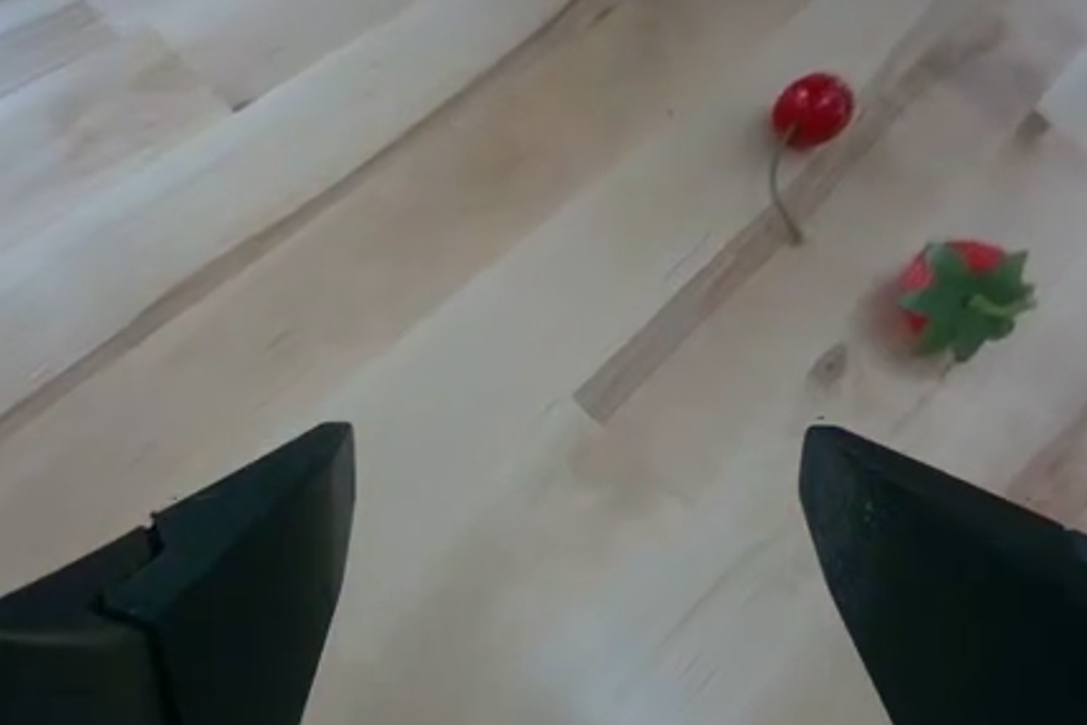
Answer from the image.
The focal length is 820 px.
gripper aperture needed for the red berry @ <812, 109>? No need to be exact. Tell me briefly. -> 3 cm
In this picture, how far from the camera is the small strawberry @ <964, 291>? No need to be exact. Tell me briefly. -> About 24 cm from the camera.
Say the depth of the red berry @ <812, 109>. No need to be exact. Tell me briefly. -> Estimated at 27 cm.
